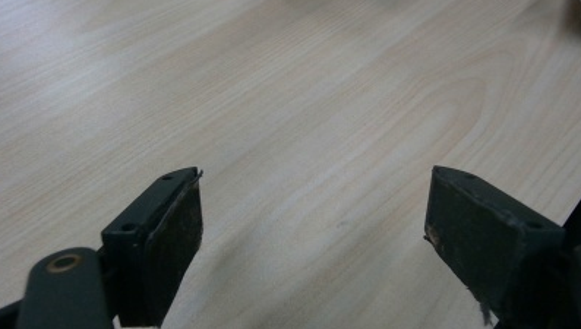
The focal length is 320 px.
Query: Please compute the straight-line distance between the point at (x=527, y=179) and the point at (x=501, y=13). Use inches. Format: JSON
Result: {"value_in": 4.6}
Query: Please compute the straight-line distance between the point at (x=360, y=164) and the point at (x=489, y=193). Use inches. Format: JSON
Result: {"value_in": 2.5}
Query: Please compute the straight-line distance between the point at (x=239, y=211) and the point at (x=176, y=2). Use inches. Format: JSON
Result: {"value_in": 5.9}
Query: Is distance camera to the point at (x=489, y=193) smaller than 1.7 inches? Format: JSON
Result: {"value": false}
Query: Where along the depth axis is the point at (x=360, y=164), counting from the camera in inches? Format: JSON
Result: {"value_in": 5.4}
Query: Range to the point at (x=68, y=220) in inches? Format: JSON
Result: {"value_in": 4.9}
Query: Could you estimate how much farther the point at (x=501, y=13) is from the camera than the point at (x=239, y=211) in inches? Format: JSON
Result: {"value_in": 2.6}
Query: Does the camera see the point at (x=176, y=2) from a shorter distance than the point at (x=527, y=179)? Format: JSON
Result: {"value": false}
